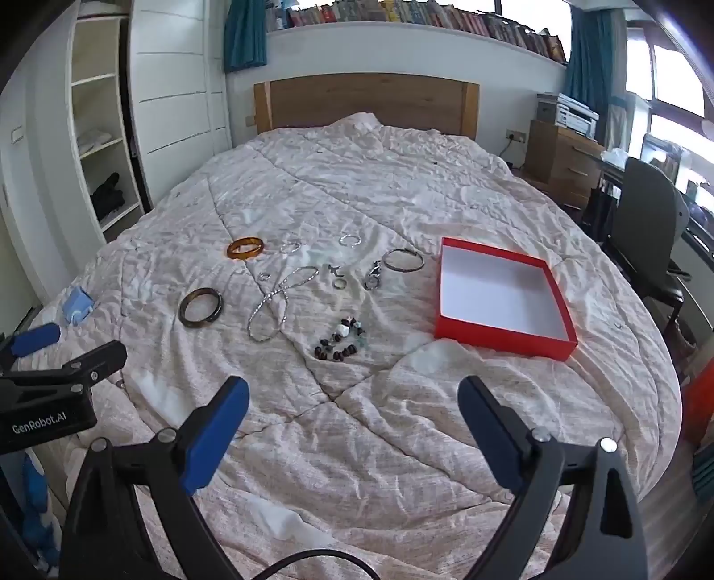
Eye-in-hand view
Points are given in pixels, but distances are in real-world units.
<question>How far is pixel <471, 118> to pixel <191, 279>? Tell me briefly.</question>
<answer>Roughly 75.4 in.</answer>
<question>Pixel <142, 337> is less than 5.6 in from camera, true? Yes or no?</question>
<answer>no</answer>
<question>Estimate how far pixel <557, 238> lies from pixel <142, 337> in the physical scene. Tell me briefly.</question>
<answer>Looks like 34.7 in.</answer>
